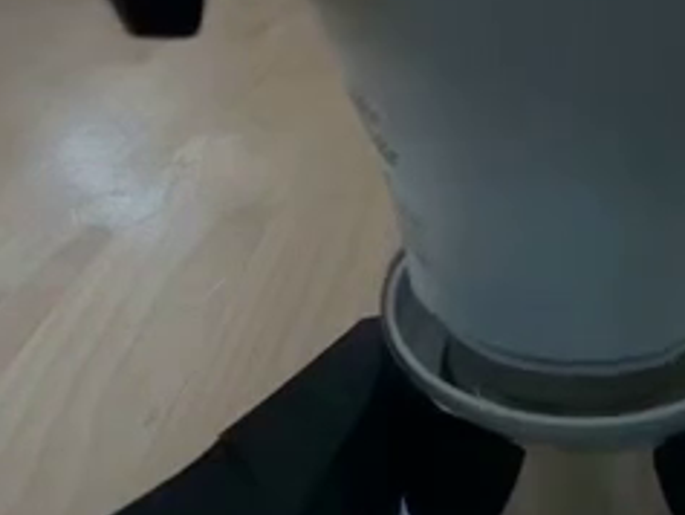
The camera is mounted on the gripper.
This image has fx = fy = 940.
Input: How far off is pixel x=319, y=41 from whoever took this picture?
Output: Approximately 38.6 cm
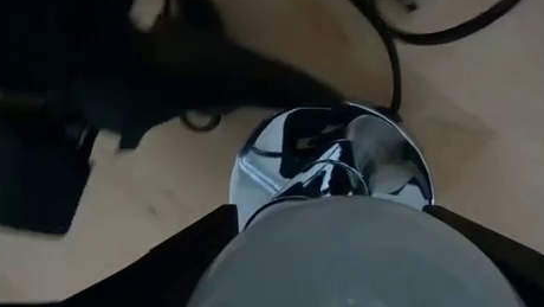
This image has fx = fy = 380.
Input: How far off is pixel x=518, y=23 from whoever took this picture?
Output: Approximately 15.2 cm
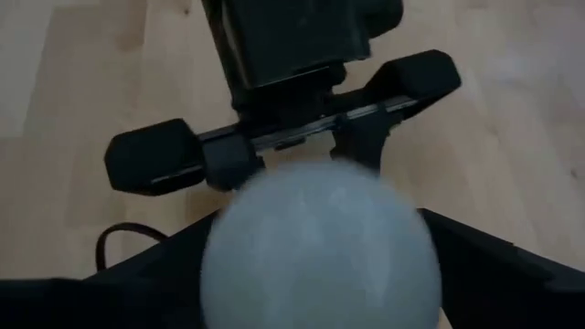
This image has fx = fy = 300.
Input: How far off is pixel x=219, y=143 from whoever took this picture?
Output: Approximately 14.6 cm
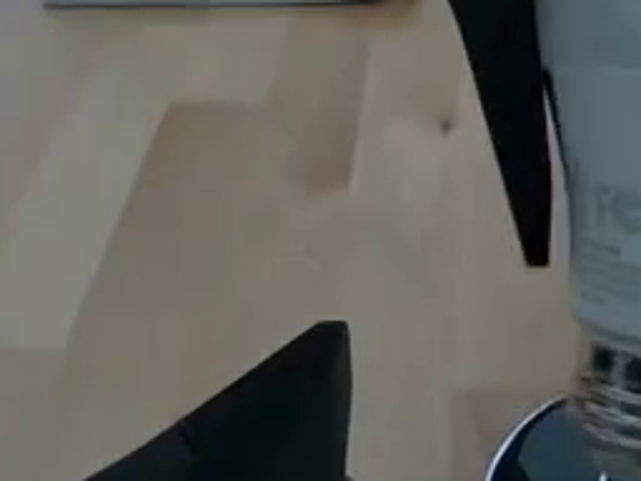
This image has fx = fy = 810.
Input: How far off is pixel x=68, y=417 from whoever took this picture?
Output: Approximately 26.4 cm
